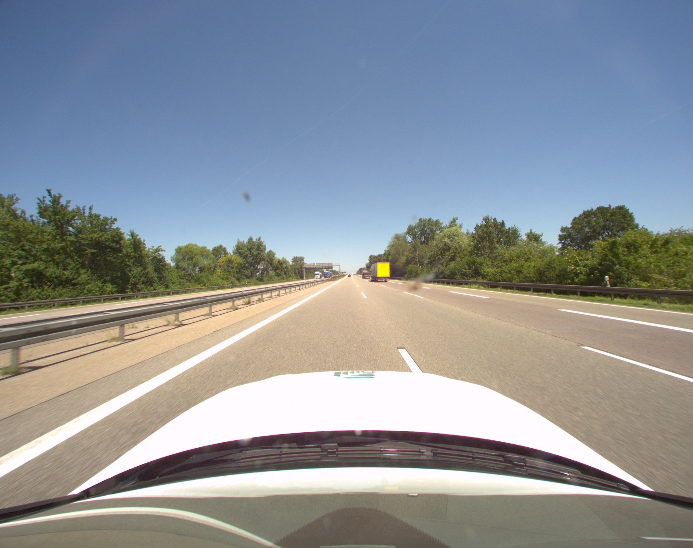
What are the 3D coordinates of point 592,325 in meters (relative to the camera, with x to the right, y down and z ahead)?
(6.85, 1.48, 7.39)

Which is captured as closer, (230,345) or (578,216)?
(230,345)

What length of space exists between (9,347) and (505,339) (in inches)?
358

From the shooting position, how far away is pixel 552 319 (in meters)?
8.46

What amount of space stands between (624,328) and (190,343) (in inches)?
436

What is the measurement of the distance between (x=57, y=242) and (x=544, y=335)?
37.5 metres

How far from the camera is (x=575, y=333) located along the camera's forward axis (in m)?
6.47

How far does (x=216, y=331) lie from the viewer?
729 centimetres

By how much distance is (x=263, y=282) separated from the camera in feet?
242

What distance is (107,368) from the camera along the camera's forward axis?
4417 millimetres

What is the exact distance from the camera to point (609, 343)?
553cm

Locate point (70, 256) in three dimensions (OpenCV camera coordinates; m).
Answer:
(-28.52, -1.62, 26.35)

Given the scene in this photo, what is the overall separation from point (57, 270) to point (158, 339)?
2862cm

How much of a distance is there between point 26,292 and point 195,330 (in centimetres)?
2734

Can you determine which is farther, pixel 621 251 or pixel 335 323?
pixel 621 251

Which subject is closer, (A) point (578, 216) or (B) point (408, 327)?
(B) point (408, 327)

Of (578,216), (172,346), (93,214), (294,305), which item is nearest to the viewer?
(172,346)

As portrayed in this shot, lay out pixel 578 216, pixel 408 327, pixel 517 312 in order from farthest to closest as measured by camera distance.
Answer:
pixel 578 216 > pixel 517 312 > pixel 408 327

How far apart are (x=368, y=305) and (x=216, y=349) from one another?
26.4 feet

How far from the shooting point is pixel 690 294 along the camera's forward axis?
33.4 feet

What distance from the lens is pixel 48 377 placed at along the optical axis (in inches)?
160

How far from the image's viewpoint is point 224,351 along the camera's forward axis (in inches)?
208

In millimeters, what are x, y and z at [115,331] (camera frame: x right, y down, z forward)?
(-7182, 1765, 7897)
